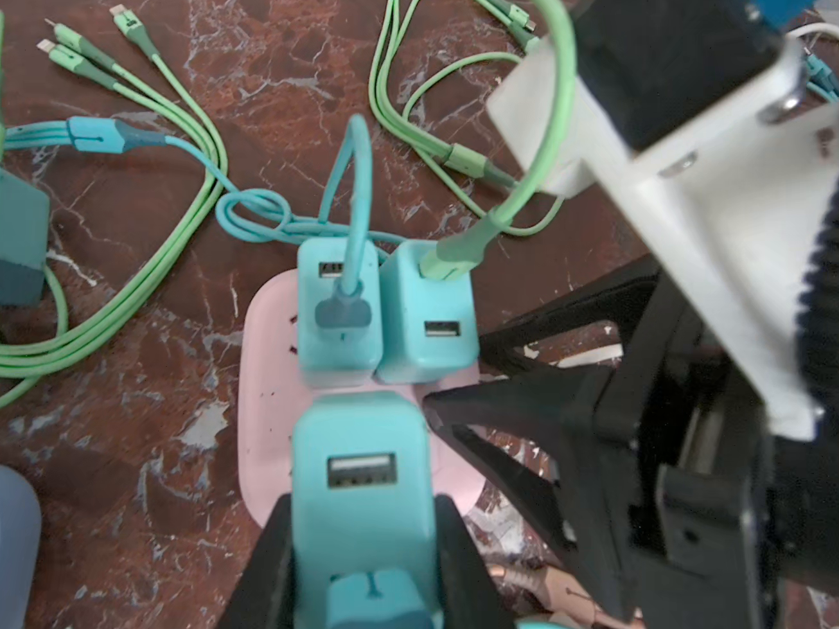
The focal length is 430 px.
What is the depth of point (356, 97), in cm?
25.4
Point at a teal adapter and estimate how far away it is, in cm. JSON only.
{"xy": [363, 495], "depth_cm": 7.6}
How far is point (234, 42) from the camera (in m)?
0.250
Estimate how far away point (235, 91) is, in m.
0.239
